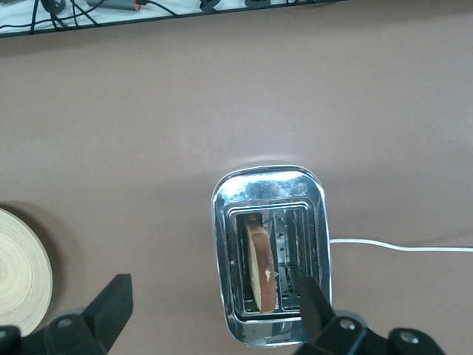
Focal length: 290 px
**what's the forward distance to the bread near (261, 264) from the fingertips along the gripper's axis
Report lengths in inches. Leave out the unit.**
6.6

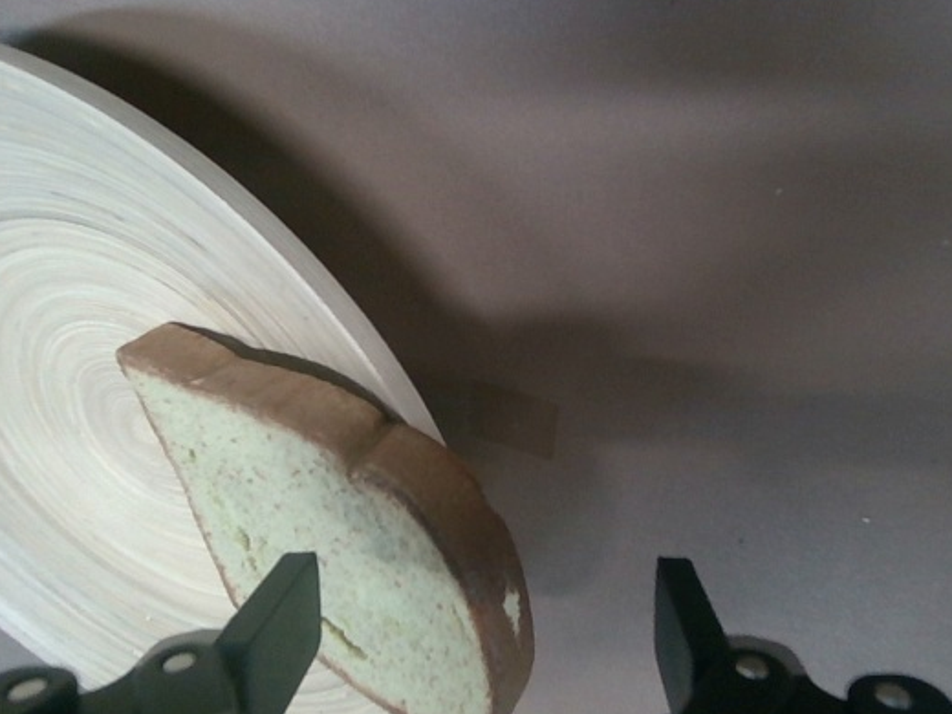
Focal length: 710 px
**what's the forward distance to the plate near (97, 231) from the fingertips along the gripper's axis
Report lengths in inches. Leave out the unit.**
2.7

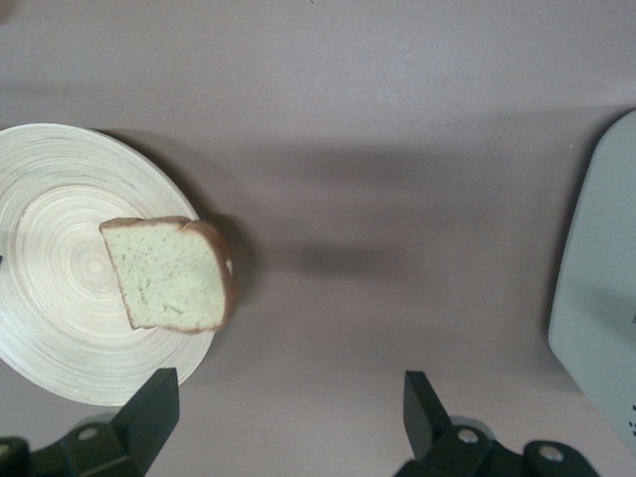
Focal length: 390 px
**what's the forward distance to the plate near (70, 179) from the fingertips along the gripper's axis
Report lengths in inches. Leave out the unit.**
9.4

